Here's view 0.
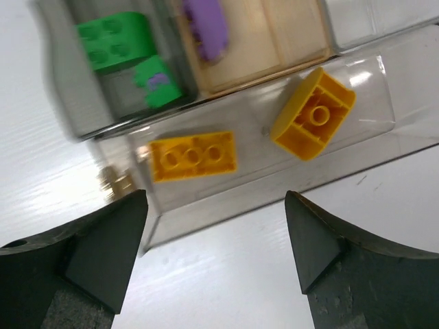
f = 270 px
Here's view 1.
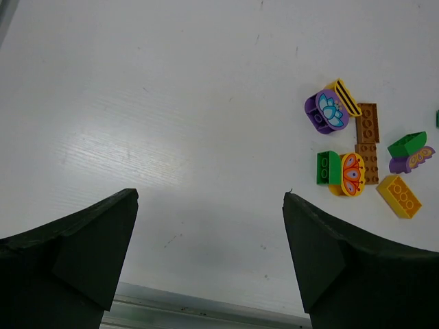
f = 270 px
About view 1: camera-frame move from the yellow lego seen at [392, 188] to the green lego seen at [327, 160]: 11.0 centimetres left, 4.2 centimetres up and 2.6 centimetres back
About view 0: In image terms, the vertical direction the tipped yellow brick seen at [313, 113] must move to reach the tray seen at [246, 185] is down.
